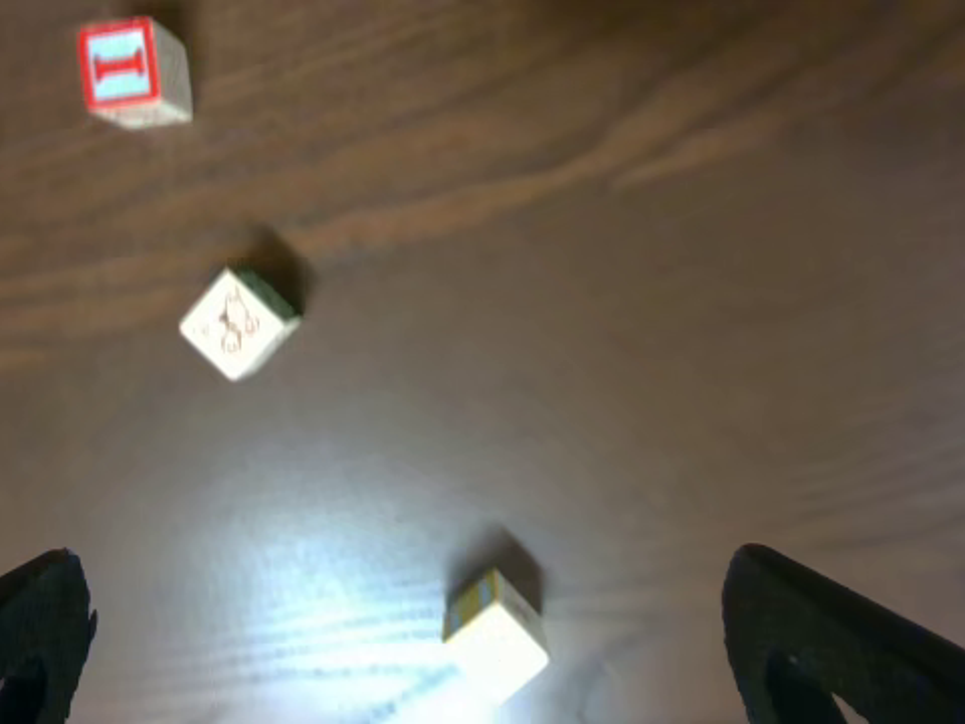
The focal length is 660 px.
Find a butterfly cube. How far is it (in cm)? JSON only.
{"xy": [244, 320], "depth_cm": 24.4}
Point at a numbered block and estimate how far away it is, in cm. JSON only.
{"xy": [493, 634], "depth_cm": 24.9}
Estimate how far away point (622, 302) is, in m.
0.259
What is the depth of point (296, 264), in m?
0.270
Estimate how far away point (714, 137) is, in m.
0.247
